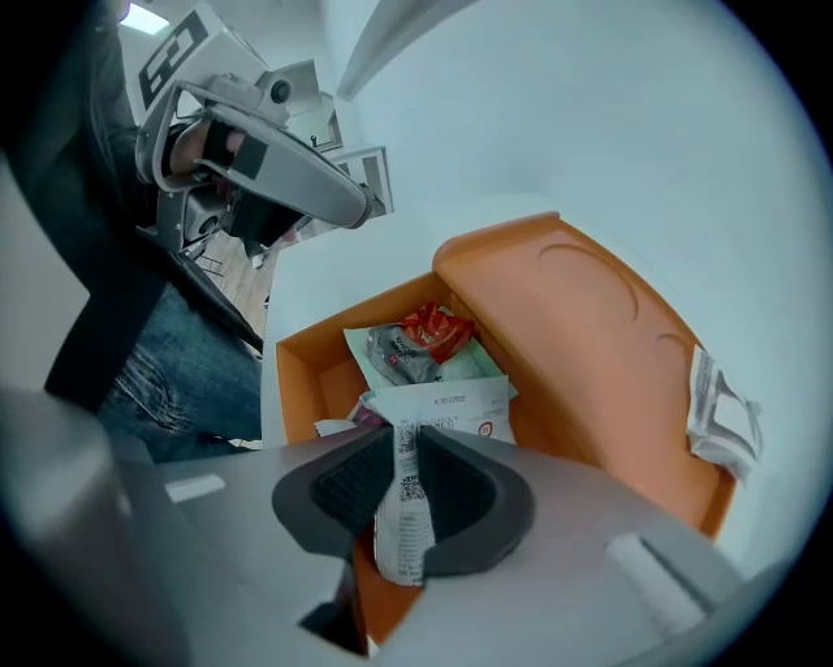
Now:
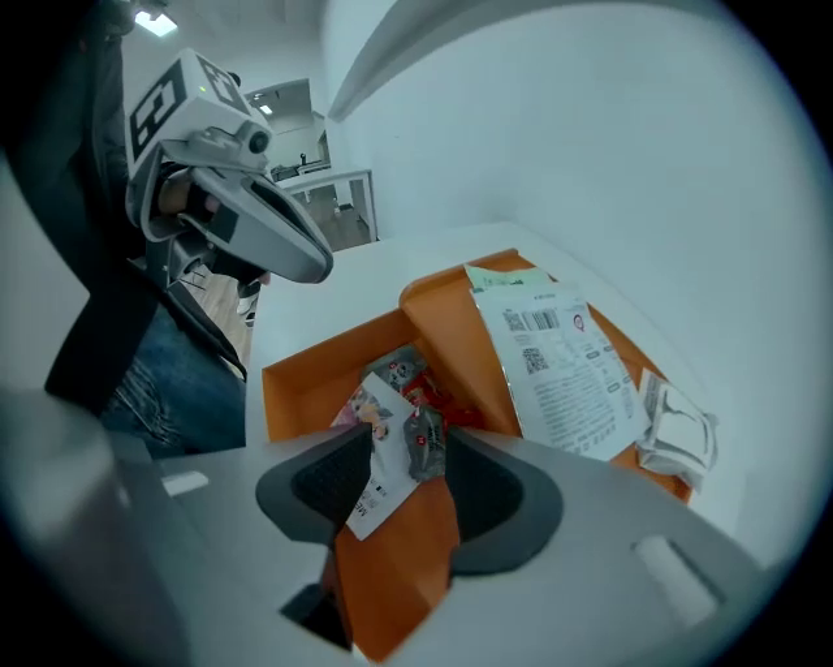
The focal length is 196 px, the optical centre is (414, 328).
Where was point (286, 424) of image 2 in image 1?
[306, 406]
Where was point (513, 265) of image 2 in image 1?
[555, 228]
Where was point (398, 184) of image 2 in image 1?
[414, 159]
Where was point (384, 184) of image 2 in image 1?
[398, 161]
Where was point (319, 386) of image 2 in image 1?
[341, 360]
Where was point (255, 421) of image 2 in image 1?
[273, 399]
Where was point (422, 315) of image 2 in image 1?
[459, 279]
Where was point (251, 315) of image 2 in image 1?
[268, 298]
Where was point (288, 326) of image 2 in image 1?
[306, 299]
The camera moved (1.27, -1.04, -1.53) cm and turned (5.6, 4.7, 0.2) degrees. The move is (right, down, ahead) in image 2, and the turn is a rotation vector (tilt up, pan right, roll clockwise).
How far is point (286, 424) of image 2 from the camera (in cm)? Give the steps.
Same point in image 1: (306, 406)
Lens distortion: too large to triangulate
Estimated depth ≈ 12.5 cm
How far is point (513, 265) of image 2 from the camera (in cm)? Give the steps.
Same point in image 1: (555, 228)
Lens distortion: too large to triangulate
Estimated depth ≈ 18.1 cm
